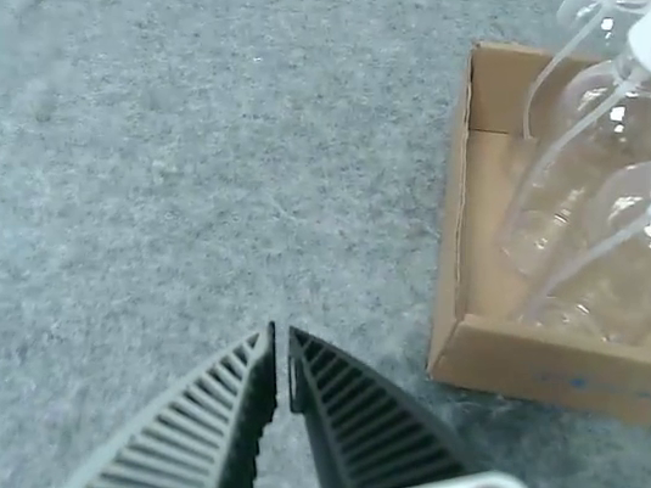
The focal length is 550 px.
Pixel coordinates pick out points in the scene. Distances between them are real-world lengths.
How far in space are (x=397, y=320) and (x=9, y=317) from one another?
0.159 metres

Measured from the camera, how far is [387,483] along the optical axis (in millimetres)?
83

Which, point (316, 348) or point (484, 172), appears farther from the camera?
point (484, 172)

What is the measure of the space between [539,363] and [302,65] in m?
0.192

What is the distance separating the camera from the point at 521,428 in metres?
0.198

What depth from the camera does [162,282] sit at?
0.233 meters

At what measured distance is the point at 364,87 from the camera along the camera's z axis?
280mm

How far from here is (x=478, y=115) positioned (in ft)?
0.846

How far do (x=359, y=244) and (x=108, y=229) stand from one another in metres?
0.112

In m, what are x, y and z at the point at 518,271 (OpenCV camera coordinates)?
(0.081, 0.012, 0.228)

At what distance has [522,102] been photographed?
24.7 centimetres

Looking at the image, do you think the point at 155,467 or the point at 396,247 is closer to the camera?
the point at 155,467

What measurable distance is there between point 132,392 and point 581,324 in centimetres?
16.8

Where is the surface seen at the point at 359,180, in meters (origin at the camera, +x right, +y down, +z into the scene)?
(0.016, -0.029, 0.252)

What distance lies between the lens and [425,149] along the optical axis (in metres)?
0.261

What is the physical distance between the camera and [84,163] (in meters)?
0.265

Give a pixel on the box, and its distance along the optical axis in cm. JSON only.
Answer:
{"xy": [582, 370], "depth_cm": 17.2}

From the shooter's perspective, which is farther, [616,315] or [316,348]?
[616,315]
